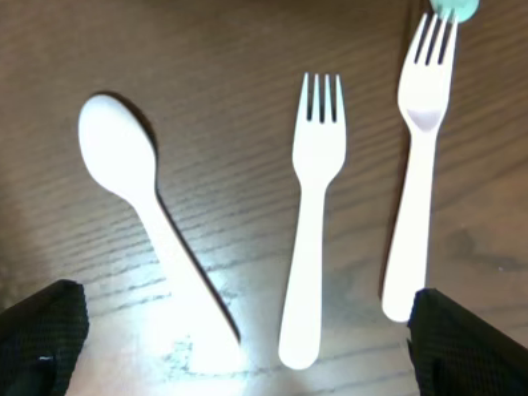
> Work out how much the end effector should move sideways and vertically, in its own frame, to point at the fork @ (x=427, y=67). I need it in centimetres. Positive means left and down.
[-8.9, -2.5]
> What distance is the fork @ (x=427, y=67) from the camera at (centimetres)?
21.1
